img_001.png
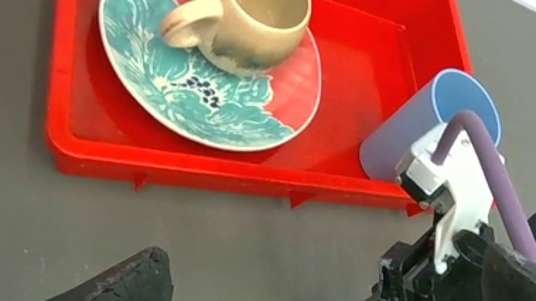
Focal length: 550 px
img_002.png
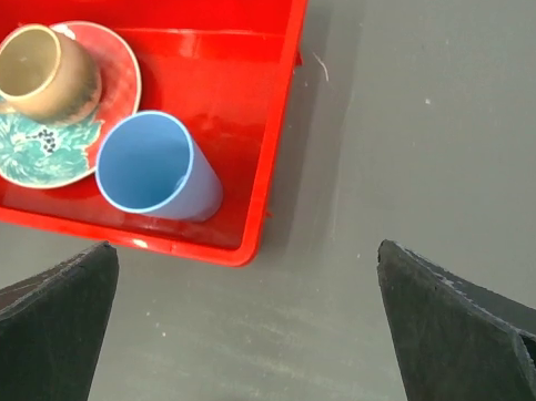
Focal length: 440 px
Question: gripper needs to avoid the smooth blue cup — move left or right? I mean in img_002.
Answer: right

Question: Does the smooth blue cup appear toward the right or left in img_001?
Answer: right

